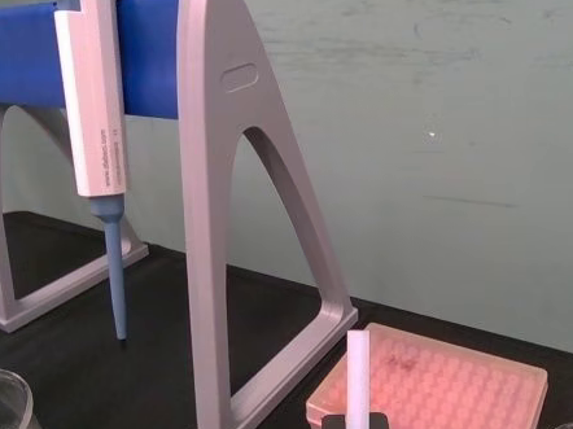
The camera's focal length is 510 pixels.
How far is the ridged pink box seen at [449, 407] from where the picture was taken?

268 mm

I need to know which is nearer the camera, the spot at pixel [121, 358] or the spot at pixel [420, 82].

The spot at pixel [121, 358]

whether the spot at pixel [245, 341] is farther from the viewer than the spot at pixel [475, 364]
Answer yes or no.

Yes

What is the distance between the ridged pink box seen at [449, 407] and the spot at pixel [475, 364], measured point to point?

37 mm

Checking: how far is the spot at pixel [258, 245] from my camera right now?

923 mm

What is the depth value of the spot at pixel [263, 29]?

721 mm

